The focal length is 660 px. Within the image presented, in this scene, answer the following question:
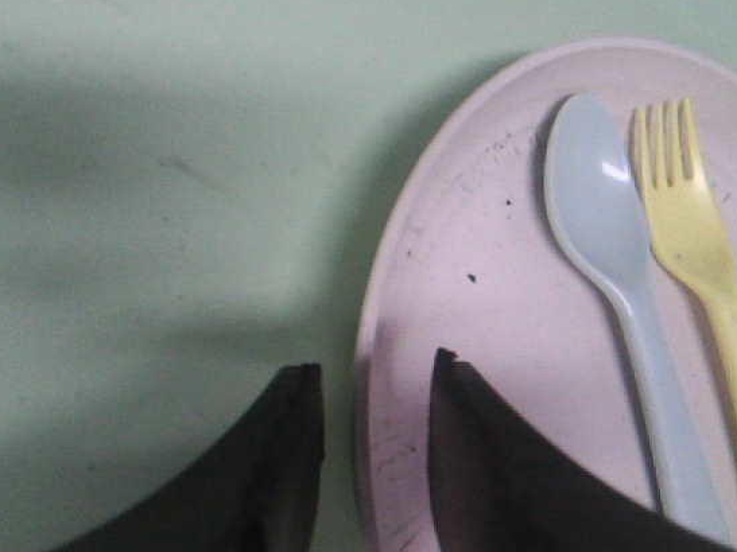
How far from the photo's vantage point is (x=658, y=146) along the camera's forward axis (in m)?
0.197

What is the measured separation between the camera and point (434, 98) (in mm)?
176

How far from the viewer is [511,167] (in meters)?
0.179

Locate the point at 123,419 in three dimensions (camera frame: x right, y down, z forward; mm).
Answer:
(-48, 28, 131)

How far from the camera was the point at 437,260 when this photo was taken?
0.164 meters

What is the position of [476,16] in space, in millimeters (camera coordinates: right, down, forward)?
(31, -74, 187)

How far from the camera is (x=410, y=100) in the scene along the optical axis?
17.2 cm

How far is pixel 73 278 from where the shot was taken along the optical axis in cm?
13.1

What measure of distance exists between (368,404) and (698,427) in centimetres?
12.1

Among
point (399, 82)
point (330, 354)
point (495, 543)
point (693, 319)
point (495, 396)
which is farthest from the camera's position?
point (693, 319)

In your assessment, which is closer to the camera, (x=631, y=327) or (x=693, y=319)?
(x=631, y=327)

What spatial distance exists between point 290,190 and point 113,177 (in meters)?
0.038

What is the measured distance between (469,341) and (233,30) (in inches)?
3.71

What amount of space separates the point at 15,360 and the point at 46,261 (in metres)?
0.019

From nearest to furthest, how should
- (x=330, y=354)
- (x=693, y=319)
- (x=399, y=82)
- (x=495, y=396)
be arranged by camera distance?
(x=495, y=396), (x=330, y=354), (x=399, y=82), (x=693, y=319)

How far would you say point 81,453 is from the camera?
0.416 feet

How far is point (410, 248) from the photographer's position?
15.5 centimetres

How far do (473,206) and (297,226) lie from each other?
0.160 ft

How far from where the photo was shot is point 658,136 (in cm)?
19.7

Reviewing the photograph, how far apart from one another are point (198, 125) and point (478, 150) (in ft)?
0.227

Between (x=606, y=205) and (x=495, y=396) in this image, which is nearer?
(x=495, y=396)

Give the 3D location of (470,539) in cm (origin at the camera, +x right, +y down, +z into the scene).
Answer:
(1.4, 3.7, 9.4)

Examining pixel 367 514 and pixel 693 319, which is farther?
pixel 693 319
